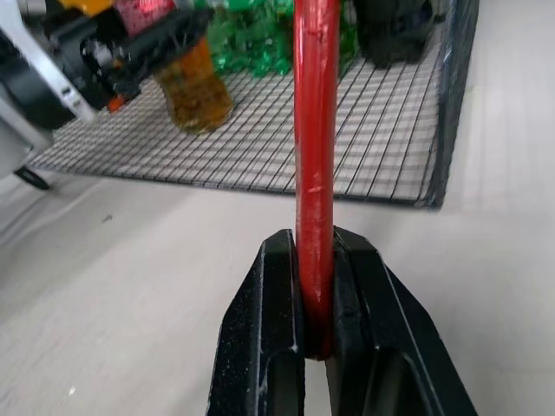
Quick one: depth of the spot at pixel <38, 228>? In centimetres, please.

About 27.0 centimetres

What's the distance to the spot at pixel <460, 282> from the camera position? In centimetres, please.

About 14.4 centimetres

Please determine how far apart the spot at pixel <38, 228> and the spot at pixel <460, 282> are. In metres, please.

About 0.295 metres

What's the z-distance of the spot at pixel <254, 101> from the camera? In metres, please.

About 0.317 metres

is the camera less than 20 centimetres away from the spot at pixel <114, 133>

No

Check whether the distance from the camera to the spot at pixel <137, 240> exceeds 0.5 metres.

No

